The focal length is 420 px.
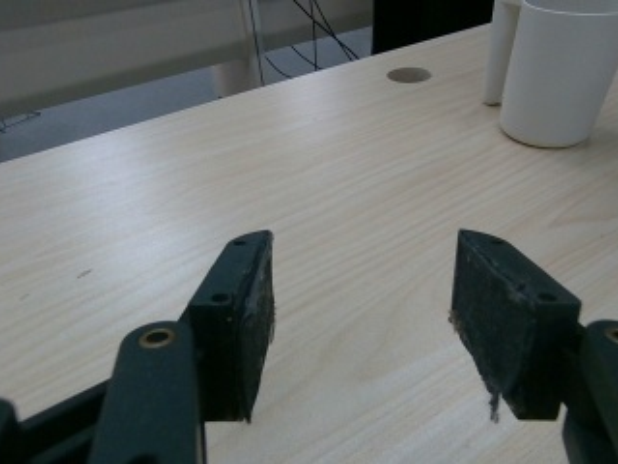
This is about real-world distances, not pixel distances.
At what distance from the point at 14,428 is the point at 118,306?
19.2 cm

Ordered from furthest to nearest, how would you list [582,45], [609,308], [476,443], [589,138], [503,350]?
[589,138], [582,45], [609,308], [476,443], [503,350]

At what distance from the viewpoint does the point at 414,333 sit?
203 mm

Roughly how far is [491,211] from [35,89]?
4.469 ft

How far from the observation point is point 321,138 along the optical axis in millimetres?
368

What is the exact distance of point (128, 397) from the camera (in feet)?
0.190

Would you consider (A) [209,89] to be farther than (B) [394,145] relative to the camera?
Yes

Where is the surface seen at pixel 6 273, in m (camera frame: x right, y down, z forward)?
(-0.187, 0.026, 0.268)

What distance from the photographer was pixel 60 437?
0.064m

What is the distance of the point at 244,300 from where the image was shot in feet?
0.257

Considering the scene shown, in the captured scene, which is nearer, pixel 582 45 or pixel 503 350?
pixel 503 350

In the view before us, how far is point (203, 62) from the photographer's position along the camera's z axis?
56.67 inches

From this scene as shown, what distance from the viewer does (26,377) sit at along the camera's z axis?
0.207m

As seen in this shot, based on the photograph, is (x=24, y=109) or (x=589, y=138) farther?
(x=24, y=109)

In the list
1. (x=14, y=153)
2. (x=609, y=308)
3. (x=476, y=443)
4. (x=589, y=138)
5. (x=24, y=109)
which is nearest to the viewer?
(x=476, y=443)

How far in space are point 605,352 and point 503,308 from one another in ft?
0.066

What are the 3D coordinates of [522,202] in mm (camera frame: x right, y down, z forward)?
(143, -20, 272)

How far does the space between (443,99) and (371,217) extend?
0.657 ft

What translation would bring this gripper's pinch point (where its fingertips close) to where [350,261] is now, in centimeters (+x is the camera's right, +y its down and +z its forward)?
(0.9, 1.0, 13.3)

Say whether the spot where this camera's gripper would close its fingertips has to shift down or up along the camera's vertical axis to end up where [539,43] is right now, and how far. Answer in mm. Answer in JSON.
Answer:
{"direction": "up", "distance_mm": 136}

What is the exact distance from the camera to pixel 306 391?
185mm

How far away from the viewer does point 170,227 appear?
28.9cm

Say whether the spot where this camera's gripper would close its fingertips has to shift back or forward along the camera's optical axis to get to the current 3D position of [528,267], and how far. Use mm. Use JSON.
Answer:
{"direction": "back", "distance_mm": 32}

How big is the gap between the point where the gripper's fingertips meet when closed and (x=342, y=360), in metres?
0.098

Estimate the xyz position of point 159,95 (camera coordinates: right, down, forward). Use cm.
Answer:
(-77.4, -70.9, 221.7)

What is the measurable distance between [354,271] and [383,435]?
0.094 meters

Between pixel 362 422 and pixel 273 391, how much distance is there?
0.136ft
